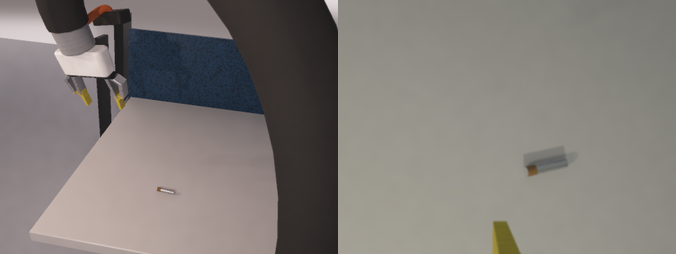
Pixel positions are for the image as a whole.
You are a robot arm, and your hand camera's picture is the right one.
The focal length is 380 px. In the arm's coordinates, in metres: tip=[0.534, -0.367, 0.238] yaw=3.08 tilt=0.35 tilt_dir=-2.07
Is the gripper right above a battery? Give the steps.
Battery: pixel (546, 167)
Where the gripper would land: (396, 198)
Gap right in the picture: about 0.149 m
Gap up in the picture: about 0.030 m
Picture right, in the arm's axes = (cos(yaw), sin(yaw)) = (cos(3.08), sin(3.08)) = (-0.998, 0.062)
Picture up, in the arm's axes = (-sin(yaw), cos(yaw)) = (-0.062, -0.998)
Move = gap right * picture right + gap up * picture up = 0.149 * (-0.998, 0.062) + 0.030 * (-0.062, -0.998) = (-0.151, -0.021) m
New position = tip + move = (0.534, -0.367) + (-0.151, -0.021) = (0.383, -0.388) m
Length of the move = sqrt((-0.151)^2 + (-0.021)^2) = 0.152 m
Lined up (within 0.02 m)? 0.152 >= 0.02, so no
